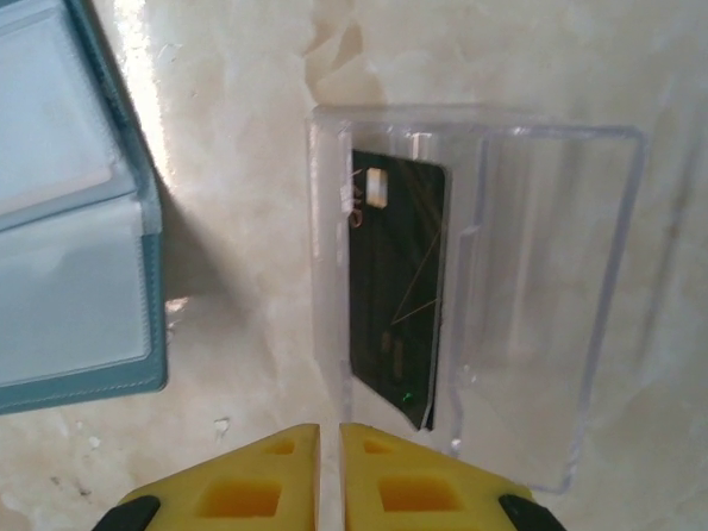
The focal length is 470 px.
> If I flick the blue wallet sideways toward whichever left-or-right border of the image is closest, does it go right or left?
Left.
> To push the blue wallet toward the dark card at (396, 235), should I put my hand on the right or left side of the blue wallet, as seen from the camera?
Left.
